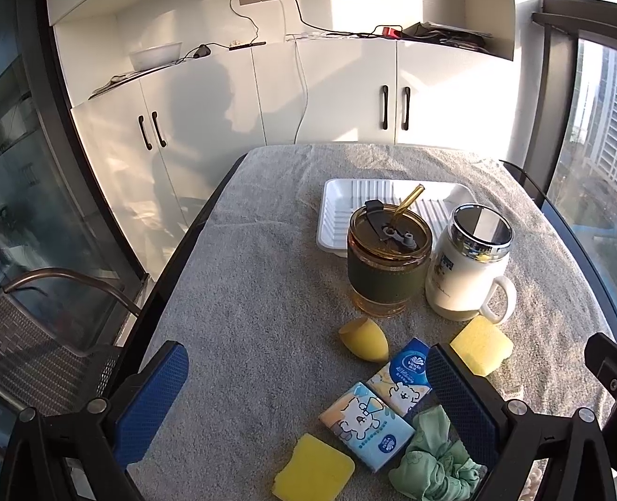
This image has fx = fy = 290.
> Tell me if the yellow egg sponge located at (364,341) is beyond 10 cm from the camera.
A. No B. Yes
B
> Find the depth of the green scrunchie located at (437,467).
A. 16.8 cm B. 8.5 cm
A
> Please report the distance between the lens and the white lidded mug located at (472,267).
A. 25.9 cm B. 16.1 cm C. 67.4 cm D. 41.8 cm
A
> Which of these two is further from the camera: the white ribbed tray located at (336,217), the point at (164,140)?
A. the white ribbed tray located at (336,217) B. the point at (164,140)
B
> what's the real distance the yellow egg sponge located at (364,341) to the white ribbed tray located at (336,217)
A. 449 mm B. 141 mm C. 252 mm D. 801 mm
C
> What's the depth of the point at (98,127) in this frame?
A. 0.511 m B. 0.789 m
B
